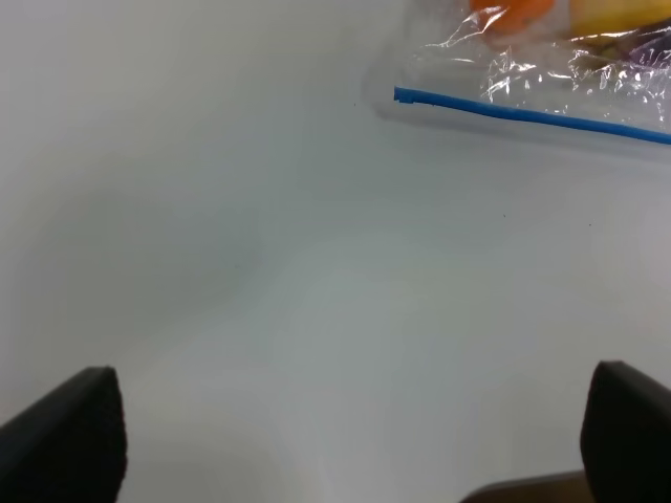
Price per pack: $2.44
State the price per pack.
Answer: $2.44
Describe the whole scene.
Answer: A pale, smooth surface fills most of the view, with a clear plastic bag holding orange and yellow items at the top right. The bag has a blue strip along its edge. Two dark gripper fingers show at the bottom corners, and a brown object is partly visible at the bottom edge.
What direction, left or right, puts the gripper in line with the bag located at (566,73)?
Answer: Right.
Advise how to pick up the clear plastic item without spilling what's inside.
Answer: Grip it gently and keep it closed.
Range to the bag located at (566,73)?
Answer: 47.9 cm.
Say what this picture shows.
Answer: A clear plastic bag with a blue strip and colourful contents lies partly in view on a pale, mostly empty surface.
